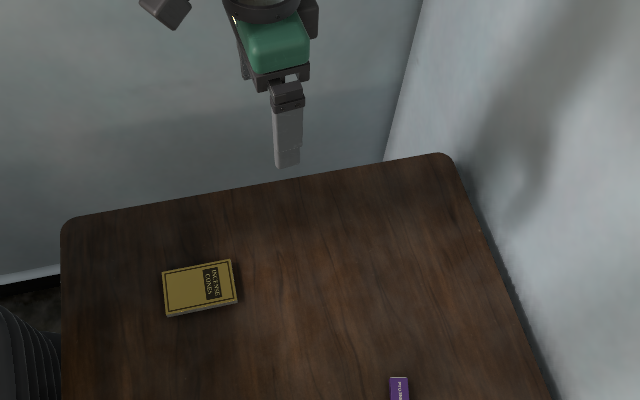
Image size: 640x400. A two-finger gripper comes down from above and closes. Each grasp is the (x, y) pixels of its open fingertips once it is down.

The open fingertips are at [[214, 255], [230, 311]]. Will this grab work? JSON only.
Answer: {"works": true}

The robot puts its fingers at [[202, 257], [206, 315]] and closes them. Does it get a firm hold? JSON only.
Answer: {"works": true}

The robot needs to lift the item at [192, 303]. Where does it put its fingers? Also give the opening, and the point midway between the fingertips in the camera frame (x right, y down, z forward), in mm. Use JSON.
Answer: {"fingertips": [[196, 260], [204, 317]], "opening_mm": 85, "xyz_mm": [-165, 122, 753]}

